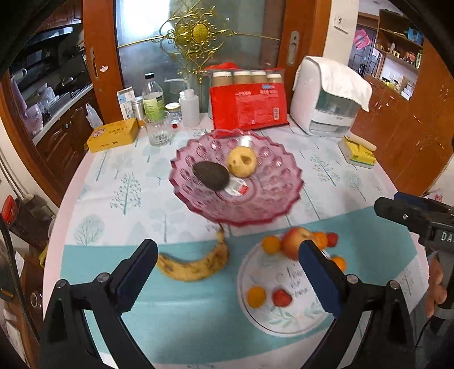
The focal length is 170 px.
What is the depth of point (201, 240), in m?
0.318
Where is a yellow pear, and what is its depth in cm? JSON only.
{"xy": [242, 162], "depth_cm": 37.8}
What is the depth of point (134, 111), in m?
0.506
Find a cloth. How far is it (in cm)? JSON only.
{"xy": [347, 84], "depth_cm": 38.9}
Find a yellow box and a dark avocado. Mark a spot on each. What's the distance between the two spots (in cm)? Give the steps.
Yellow box: pixel (113, 138), depth ≈ 46.5 cm
Dark avocado: pixel (210, 175), depth ≈ 35.3 cm
Difference in the image plane ≈ 36.4 cm
Depth difference = 46.5 - 35.3 = 11.2 cm
Total distance = √(difference in the image plane² + depth difference²) = √(36.4² + 11.2²) = 38.1 cm
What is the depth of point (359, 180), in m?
0.448
